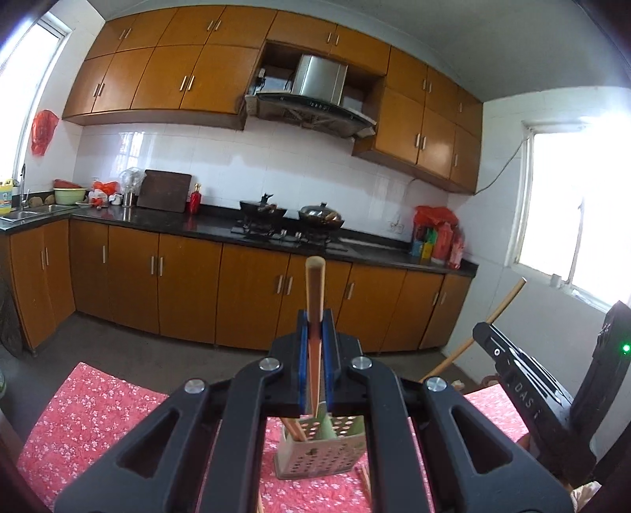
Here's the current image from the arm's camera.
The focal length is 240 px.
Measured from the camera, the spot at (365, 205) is 199 cm away.
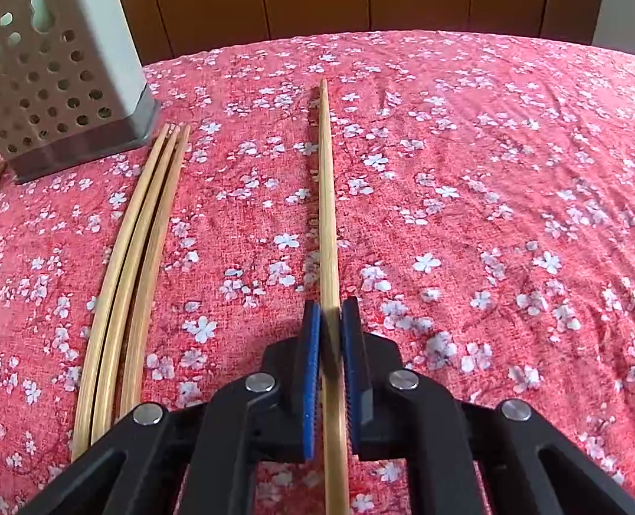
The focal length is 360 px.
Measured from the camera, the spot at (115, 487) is 5 cm away.
